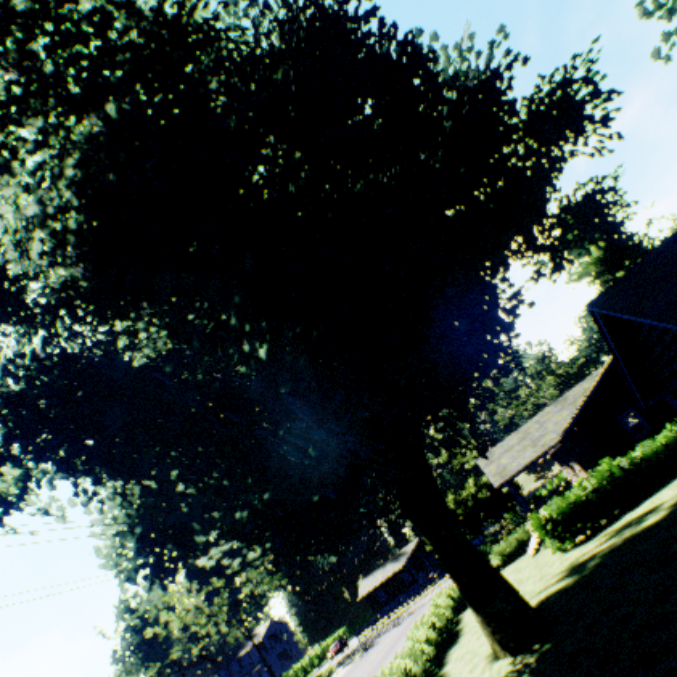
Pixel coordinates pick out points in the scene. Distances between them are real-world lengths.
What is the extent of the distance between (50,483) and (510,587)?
13.7m

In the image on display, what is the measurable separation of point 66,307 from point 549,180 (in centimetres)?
1697

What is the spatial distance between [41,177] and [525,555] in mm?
32286

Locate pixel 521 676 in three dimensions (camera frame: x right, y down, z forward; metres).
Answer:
(4.76, 8.78, 12.11)

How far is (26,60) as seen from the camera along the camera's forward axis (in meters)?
10.00

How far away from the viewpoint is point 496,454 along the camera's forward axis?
31993 millimetres

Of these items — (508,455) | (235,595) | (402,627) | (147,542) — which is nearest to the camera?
(235,595)

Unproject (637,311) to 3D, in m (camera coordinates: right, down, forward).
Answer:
(4.42, -0.39, 7.30)

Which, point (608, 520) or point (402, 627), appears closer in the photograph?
point (608, 520)

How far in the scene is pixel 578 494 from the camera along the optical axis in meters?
23.5

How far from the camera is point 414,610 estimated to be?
50.3m

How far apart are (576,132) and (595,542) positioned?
659 inches

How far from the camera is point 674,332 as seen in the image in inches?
328

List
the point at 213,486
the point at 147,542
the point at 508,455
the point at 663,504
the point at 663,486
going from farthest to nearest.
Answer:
the point at 508,455
the point at 663,486
the point at 663,504
the point at 147,542
the point at 213,486

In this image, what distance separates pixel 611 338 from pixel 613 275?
35919mm

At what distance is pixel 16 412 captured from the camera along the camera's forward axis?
12529 millimetres

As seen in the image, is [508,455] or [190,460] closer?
[190,460]

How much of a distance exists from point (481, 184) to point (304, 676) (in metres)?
70.3

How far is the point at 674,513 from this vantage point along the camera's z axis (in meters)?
16.3

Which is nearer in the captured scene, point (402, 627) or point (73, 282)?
point (73, 282)

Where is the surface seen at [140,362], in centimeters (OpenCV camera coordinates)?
(-451, 63, 1236)

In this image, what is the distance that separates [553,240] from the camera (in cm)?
2213

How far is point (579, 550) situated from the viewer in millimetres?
21411
